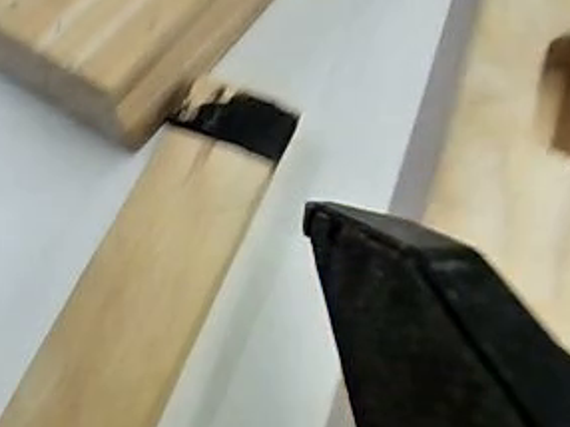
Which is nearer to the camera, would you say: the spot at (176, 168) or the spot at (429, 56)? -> The spot at (176, 168) is closer to the camera.
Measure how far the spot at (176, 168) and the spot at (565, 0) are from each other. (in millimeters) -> My estimate is 86 millimetres.
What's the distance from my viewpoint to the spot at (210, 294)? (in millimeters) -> About 109 millimetres.
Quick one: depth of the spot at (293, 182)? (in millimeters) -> About 135 millimetres.
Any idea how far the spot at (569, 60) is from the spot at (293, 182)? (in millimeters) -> That's roughly 58 millimetres.
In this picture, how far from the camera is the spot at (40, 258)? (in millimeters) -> Looks like 125 millimetres.
